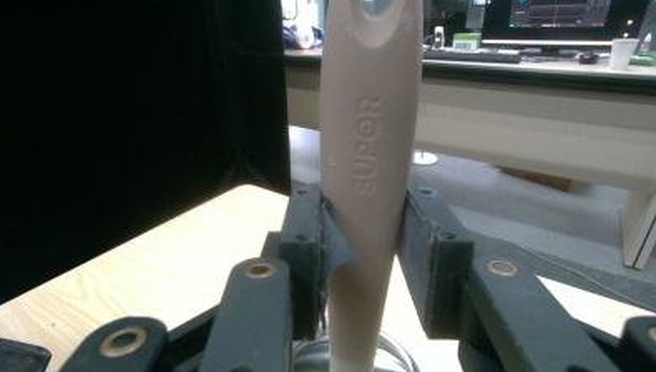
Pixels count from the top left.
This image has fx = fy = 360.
The depth of the slotted spoon @ (x=367, y=180) is 9 centimetres.
In this photo, of point (x=573, y=251) and point (x=87, y=122), the more distant one is point (x=573, y=251).
Measured from the camera, the closer of point (x=10, y=78) and point (x=165, y=233) is point (x=165, y=233).
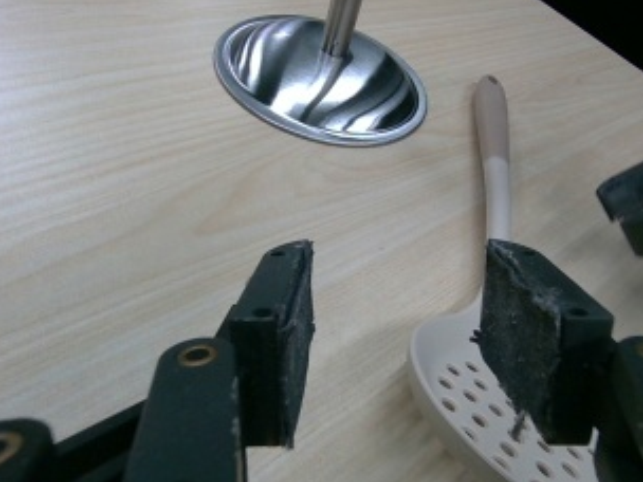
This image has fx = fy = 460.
The depth of point (x=79, y=138) is 23 centimetres.
In this photo, of point (x=449, y=123) and point (x=527, y=43), the more distant one is point (x=527, y=43).
Measured from the camera, the closer of point (x=396, y=223) and the spoon @ (x=489, y=180) is point (x=396, y=223).
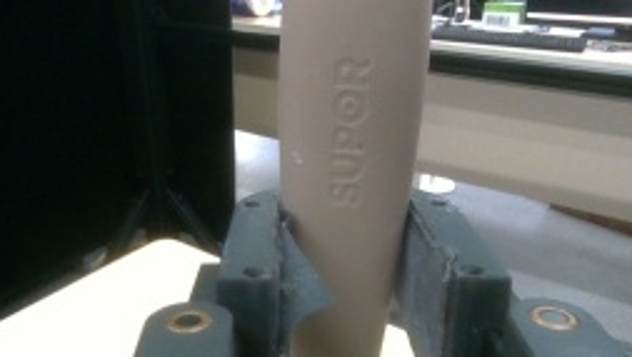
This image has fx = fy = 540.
The depth of the handle @ (x=343, y=185) is 9 centimetres.
In this photo, of point (x=218, y=36) and point (x=368, y=318), the more distant one is point (x=218, y=36).
Measured from the camera, the closer of point (x=36, y=265) and point (x=343, y=68) is point (x=343, y=68).
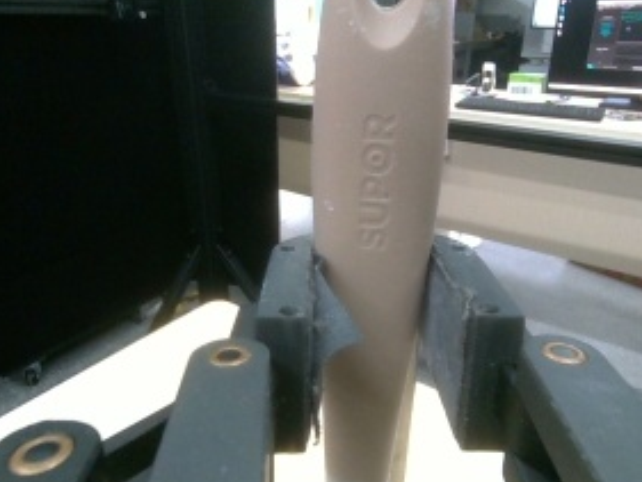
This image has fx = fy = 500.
The depth of the handle @ (x=378, y=197) is 9 centimetres.
In this photo, of point (x=254, y=193) and point (x=574, y=352), the more distant one is point (x=254, y=193).
Measured from the camera, the closer of point (x=87, y=307) and point (x=522, y=302) is point (x=87, y=307).
